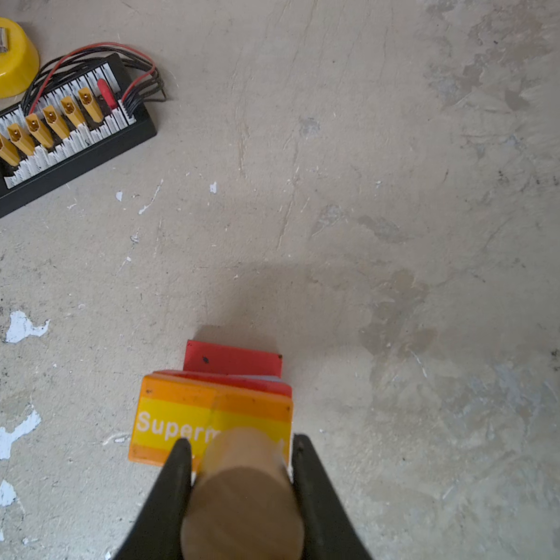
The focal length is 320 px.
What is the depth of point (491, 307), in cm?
20.5
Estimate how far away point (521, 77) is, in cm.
24.1
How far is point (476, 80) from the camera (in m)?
0.24
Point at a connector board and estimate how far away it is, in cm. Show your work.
Position in the image: (4, 185)
Endpoints: (35, 107), (72, 178)
Size in the image = sqrt((72 - 35)^2 + (178 - 107)^2) = 80 px
Actual size: about 6.0 cm
Depth = focal length * actual size / size in the image = 320 * 6.0 / 80 = 24.0 cm
